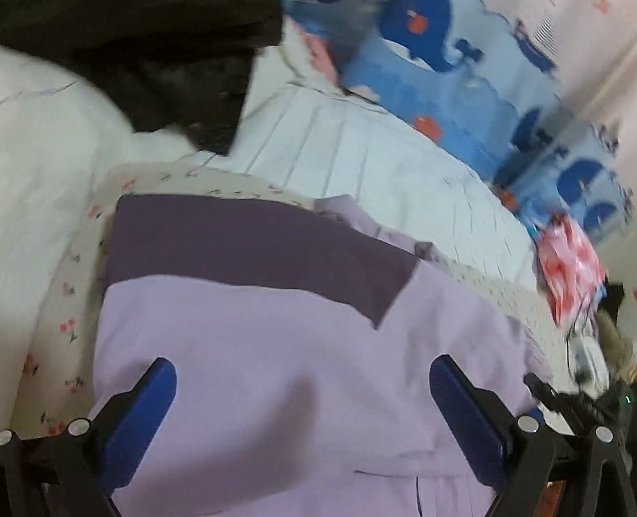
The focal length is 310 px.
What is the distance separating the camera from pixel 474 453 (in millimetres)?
69

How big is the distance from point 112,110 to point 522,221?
97.1 centimetres

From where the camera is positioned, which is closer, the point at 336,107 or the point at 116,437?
the point at 116,437

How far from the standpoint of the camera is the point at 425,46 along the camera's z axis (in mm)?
580

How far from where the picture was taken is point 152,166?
268 mm

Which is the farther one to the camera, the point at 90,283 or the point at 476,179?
the point at 476,179

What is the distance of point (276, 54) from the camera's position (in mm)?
455

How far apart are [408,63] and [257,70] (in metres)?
0.402

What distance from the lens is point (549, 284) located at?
65.1 centimetres

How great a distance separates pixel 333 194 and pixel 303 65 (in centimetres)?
31.3

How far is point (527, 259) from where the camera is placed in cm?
67.3

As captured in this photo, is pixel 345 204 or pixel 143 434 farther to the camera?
pixel 345 204

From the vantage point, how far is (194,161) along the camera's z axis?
12.51 inches

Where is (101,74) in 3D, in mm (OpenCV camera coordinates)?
(-215, -191, 216)

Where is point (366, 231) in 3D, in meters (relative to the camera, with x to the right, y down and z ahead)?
(0.047, -0.027, 0.304)

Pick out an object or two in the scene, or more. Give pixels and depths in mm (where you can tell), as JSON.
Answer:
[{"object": "lilac-and-dark-purple fabric garment", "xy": [281, 391]}, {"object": "flower-print bed", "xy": [63, 330], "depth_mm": 145}]

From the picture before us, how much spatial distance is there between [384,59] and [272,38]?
0.345 m

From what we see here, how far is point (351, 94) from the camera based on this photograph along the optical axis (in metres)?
0.660
